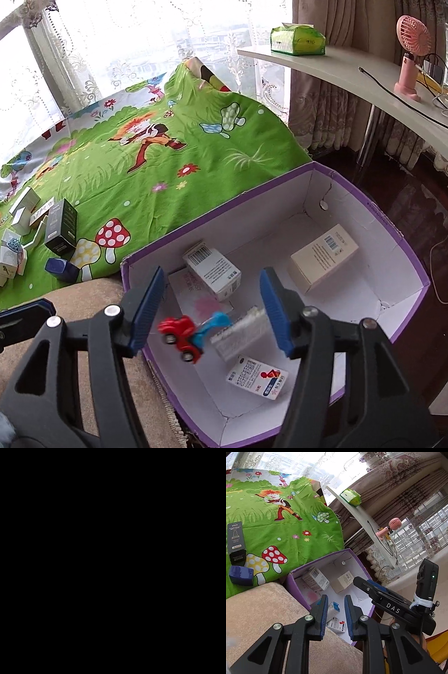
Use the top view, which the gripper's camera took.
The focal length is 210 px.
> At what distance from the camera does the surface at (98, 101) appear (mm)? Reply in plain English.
The surface at (98, 101) lies at roughly 549 millimetres from the camera.
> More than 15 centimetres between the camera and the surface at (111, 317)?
nope
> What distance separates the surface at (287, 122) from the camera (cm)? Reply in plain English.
The range from the camera to the surface at (287, 122) is 92.2 centimetres.
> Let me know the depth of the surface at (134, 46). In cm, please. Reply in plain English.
The camera sees the surface at (134, 46) at a depth of 46.9 centimetres.
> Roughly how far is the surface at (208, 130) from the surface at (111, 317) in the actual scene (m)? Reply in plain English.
The estimated distance from the surface at (111, 317) to the surface at (208, 130) is 0.347 metres.
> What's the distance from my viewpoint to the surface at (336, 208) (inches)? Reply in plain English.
Seen from the camera, the surface at (336, 208) lies at a depth of 11.6 inches.
